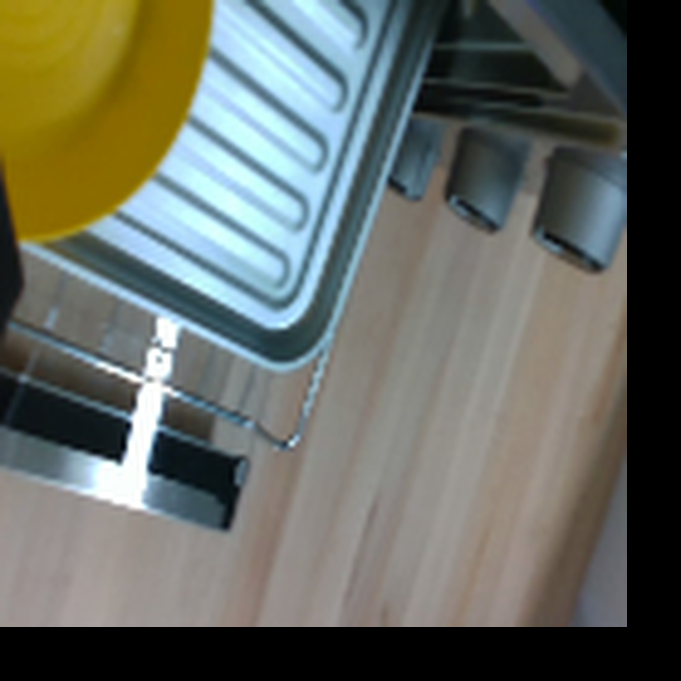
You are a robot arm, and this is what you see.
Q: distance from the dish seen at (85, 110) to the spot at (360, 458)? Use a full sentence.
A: The estimated distance from the spot at (360, 458) to the dish seen at (85, 110) is 29.1 centimeters.
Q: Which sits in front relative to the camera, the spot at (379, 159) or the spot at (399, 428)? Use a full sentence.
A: Between the spot at (399, 428) and the spot at (379, 159), the nearer to the camera turns out to be the spot at (379, 159).
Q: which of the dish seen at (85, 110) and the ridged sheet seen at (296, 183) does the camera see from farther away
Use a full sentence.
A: In terms of distance to the camera, between the dish seen at (85, 110) and the ridged sheet seen at (296, 183) the larger belongs to the ridged sheet.
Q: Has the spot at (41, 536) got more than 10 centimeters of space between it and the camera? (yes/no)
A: Yes
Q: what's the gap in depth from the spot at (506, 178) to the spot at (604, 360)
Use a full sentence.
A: From the viewpoint, the spot at (604, 360) is farther than the spot at (506, 178) by approximately 27.0 centimeters.
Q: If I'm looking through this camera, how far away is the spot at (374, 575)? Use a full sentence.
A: From the lens, the spot at (374, 575) is about 47.4 centimeters away.
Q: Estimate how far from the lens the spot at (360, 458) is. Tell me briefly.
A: The depth of the spot at (360, 458) is 44.9 centimeters.
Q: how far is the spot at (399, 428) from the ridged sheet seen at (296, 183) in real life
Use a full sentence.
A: The actual distance between the ridged sheet seen at (296, 183) and the spot at (399, 428) is close to 22.9 centimeters.
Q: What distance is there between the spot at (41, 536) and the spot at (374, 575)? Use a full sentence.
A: The spot at (374, 575) lies at a distance from the spot at (41, 536) of about 24.5 centimeters.
